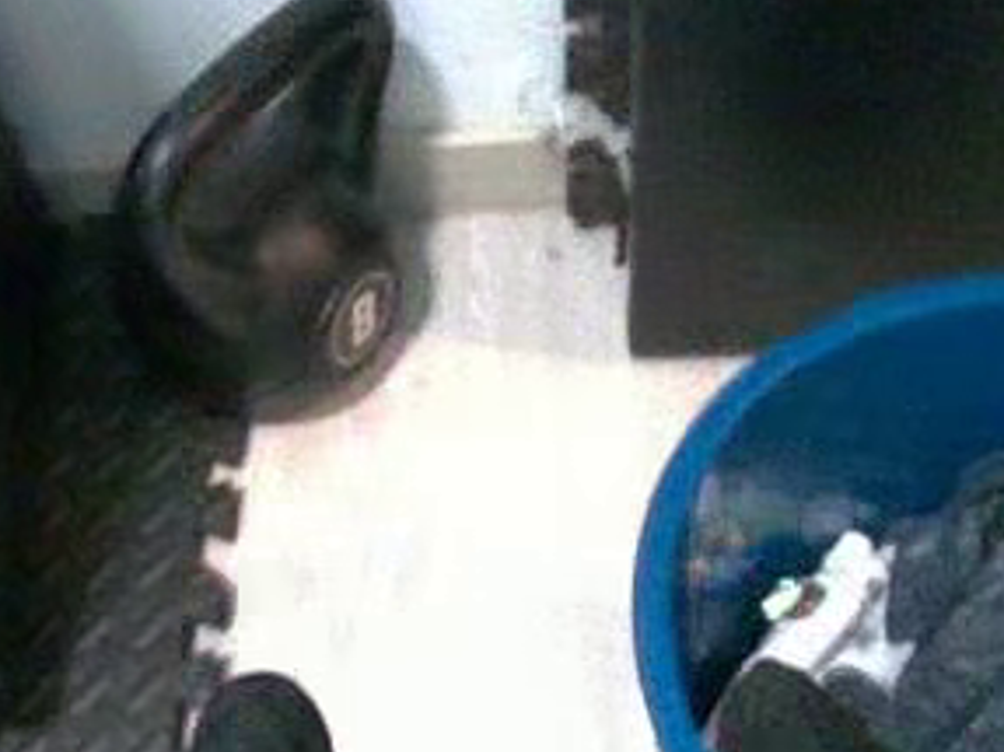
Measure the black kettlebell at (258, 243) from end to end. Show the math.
Actual size ≈ 23.2 cm
Edge pixels: (252, 28), (263, 406)
Size in pixels = √((263 − 252)² + (406 − 28)²) = 378 px
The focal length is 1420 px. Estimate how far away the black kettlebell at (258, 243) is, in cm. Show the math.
Depth = focal length × actual size / size in pixels = 1420 × 23.2 / 378 = 87.2 cm
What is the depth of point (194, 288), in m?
0.817
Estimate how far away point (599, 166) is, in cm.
84.5
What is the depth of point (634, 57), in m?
0.697
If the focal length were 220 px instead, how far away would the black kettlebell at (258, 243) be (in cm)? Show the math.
Depth = focal length × actual size / size in pixels = 220 × 23.2 / 378 = 13.5 cm
